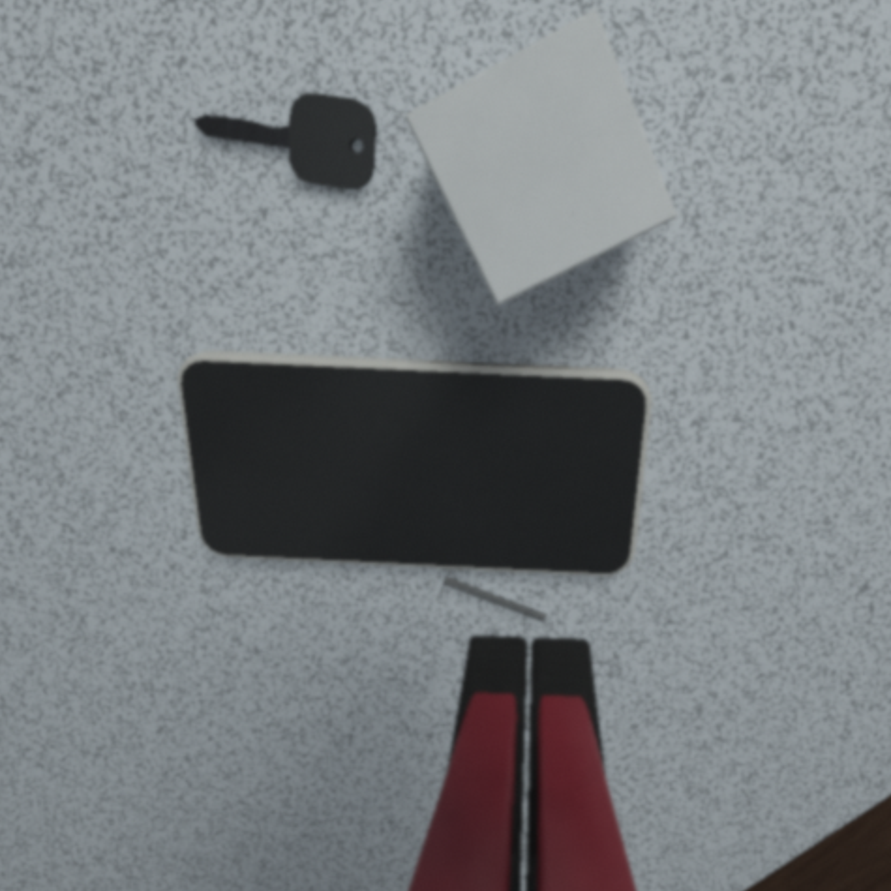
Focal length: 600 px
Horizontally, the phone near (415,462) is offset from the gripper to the left.
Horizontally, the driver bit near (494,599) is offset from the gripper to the left.
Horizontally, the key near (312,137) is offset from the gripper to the left.
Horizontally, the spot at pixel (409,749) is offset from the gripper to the left.
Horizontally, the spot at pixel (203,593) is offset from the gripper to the left.
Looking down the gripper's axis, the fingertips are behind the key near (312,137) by 11.4 centimetres.
